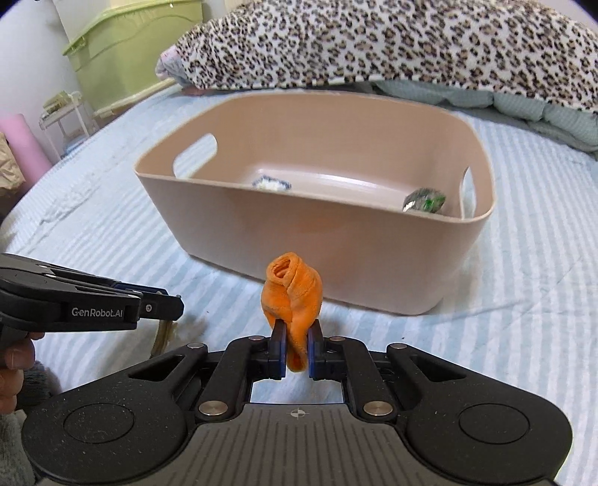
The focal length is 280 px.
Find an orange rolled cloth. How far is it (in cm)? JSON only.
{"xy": [293, 295], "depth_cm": 12.6}
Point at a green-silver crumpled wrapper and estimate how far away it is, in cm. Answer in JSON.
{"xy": [424, 200], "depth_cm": 24.8}
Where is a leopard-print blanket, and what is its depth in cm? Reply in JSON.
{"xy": [374, 45], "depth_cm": 46.6}
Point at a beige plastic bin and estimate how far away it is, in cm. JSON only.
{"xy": [321, 239], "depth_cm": 17.3}
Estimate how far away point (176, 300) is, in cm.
18.7
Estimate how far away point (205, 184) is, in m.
0.171
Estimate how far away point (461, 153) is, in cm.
22.8
